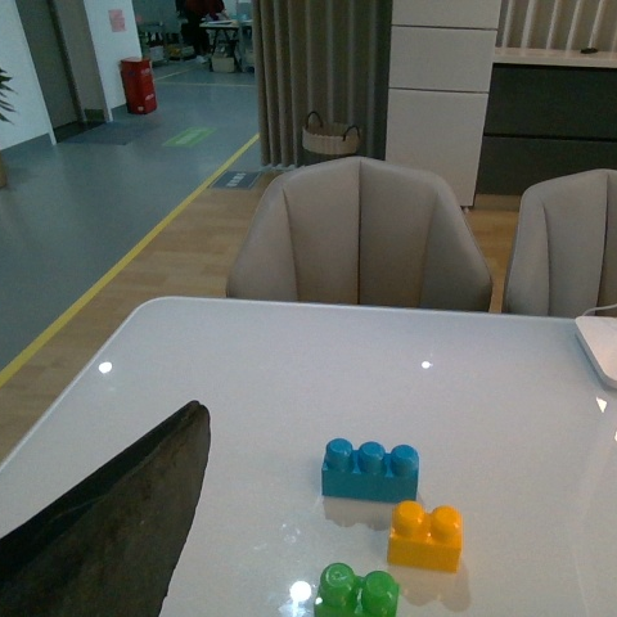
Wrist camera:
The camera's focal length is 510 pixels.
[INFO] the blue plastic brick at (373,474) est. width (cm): 6
